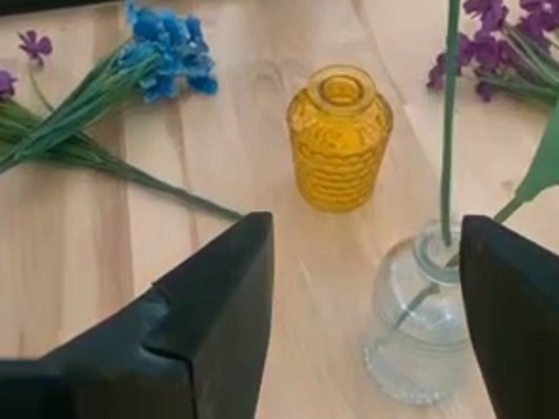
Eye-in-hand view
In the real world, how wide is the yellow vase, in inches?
2.7 inches
